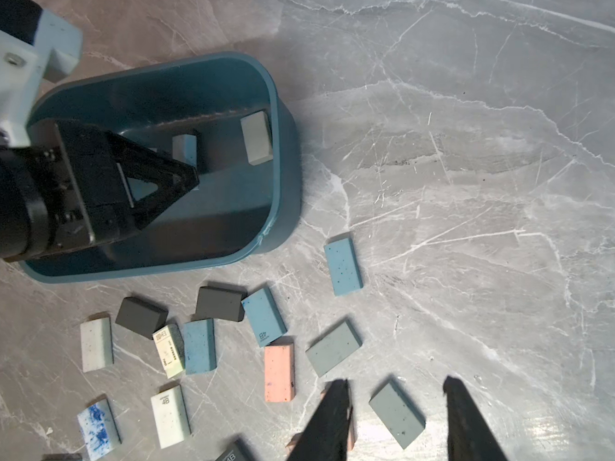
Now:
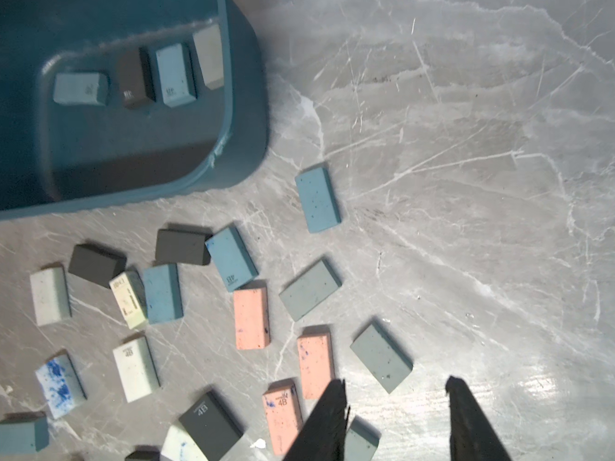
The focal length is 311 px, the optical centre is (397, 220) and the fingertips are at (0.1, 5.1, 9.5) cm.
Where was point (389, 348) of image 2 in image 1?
[404, 406]
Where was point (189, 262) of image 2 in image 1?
[225, 318]
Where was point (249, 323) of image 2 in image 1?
[277, 377]
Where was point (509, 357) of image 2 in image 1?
[514, 418]
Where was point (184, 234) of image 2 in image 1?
[222, 292]
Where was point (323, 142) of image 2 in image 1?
[349, 214]
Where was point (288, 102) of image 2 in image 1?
[319, 178]
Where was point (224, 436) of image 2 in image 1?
out of view
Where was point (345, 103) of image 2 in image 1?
[369, 182]
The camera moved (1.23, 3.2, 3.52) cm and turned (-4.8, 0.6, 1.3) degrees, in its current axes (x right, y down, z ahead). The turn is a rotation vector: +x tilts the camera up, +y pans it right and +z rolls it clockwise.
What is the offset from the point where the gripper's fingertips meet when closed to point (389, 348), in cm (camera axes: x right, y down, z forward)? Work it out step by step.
In image 1: (404, 406)
Lens distortion: small, but non-square pixels can throw off triangulation
Estimated depth ~ 23.5 cm
Right of the camera ~ -0.6 cm
Down from the camera ~ 9.1 cm
Offset = (right, down, depth) - fingertips = (-0.6, 9.1, 23.5) - (0.1, 5.1, 9.5) = (-0.7, 4.0, 14.0) cm
Between the fingers? no
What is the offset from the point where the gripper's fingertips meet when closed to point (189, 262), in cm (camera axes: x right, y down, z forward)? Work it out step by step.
In image 1: (225, 318)
Lens distortion: small
Without the rotation = (225, 318) rotated by (4.8, -0.6, -1.3) degrees = (227, 294)
Shift in x = 227 - 189 = 38 px
Pixels from centre = 227 - 397 = -170 px
Depth = (focal length * move right - pixels from centre * move ahead) / shift = (311 * 1.23 - (-170) * 3.52) / 38 = (382.53 - (-598.4)) / 38 = 980.93 / 38 = 25.8 cm
Right of the camera ~ -17.3 cm
Down from the camera ~ 3.3 cm
Offset = (right, down, depth) - fingertips = (-17.3, 3.3, 25.8) - (0.1, 5.1, 9.5) = (-17.4, -1.8, 16.3) cm
Between the fingers? no
